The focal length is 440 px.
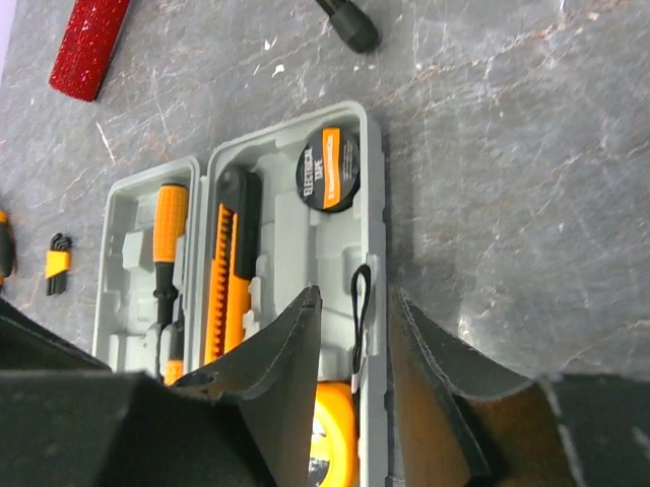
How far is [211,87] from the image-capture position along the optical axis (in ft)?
1.095

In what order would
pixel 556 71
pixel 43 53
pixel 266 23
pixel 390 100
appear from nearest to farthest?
pixel 556 71 < pixel 390 100 < pixel 266 23 < pixel 43 53

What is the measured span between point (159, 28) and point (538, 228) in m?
0.371

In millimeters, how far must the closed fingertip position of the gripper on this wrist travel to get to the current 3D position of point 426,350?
62

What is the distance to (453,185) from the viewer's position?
0.200m

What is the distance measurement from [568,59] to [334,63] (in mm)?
130

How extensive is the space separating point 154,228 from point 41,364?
0.137 m

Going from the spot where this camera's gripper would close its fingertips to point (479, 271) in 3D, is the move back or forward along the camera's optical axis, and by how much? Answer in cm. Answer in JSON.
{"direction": "forward", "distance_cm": 3.8}

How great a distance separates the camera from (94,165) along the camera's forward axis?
44.1 cm

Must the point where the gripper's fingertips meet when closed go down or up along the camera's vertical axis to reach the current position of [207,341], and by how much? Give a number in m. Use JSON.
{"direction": "down", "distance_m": 0.039}

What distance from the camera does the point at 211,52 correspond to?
13.40 inches

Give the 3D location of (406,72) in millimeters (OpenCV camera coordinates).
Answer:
(43, -89, 225)

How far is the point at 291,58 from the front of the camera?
0.925 feet

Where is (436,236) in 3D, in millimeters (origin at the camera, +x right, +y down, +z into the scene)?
(52, -3, 202)

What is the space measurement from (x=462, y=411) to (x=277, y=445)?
36 millimetres

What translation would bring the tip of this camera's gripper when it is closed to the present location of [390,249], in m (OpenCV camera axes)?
(0.022, -0.015, 0.068)

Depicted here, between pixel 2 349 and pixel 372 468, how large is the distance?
156 mm

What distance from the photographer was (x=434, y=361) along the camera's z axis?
82mm

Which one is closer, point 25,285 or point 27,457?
point 27,457

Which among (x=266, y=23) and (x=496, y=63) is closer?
(x=496, y=63)

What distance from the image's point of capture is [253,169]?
0.285 metres

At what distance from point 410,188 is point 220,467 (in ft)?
0.587

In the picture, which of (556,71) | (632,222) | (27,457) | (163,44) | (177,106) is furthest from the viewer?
(163,44)

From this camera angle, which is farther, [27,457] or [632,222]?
[632,222]

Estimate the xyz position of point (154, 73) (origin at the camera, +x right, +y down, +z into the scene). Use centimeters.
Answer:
(-14.6, -14.7, 39.1)

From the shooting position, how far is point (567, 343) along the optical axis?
16.1 cm

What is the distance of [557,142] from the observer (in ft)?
0.568
